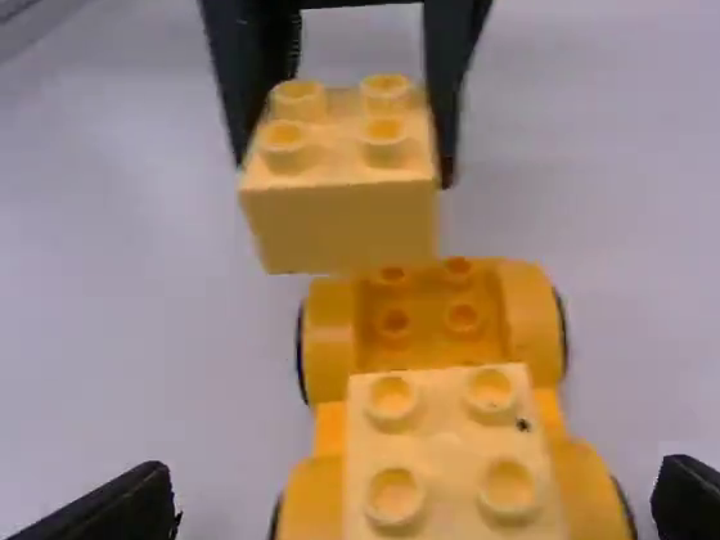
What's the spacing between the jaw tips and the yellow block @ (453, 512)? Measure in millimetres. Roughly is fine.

That's about 26mm.

